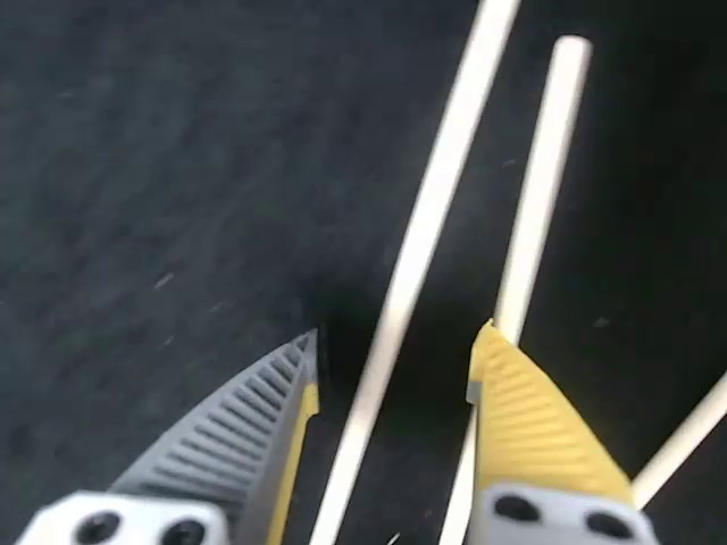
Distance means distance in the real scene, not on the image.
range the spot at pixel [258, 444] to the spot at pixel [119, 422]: 0.054 m
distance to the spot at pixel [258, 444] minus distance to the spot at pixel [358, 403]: -0.036 m
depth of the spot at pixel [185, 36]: 0.103 m
